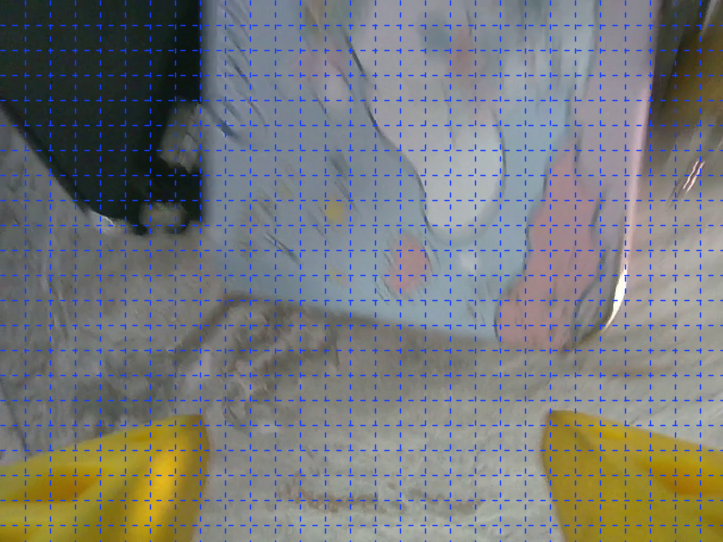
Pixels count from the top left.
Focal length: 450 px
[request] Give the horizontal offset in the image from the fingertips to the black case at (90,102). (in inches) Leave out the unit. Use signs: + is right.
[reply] -5.3
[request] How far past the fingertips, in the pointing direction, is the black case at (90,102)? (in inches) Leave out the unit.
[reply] 6.0
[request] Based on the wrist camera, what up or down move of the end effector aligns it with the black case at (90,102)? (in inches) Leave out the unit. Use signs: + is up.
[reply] 2.1
